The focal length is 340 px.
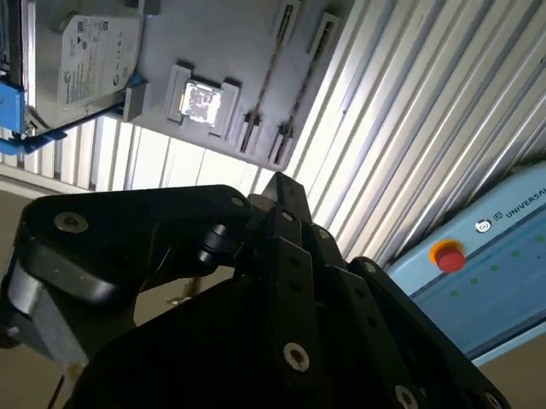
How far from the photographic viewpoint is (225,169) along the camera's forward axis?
1.239ft

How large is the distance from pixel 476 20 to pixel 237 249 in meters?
0.332

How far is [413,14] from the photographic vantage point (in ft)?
0.988

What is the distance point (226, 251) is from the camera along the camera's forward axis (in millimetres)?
105

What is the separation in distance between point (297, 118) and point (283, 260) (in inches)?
10.71

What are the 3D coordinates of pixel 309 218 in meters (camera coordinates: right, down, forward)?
(0.014, 0.006, 0.133)

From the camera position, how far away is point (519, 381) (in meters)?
0.514

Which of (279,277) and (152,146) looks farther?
(152,146)

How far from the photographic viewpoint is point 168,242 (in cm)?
9.2

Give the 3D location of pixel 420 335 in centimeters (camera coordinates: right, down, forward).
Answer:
(4.0, 3.6, 9.0)

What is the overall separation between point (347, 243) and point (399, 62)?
0.212m

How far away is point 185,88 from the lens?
0.318m

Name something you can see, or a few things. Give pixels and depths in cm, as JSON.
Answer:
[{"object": "red button", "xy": [445, 256], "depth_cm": 36.5}]

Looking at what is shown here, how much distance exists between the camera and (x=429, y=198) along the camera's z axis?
39.0cm

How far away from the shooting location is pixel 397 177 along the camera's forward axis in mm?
378

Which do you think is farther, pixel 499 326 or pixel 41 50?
pixel 499 326

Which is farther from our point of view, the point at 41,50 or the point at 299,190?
the point at 41,50

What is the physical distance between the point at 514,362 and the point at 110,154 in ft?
2.042
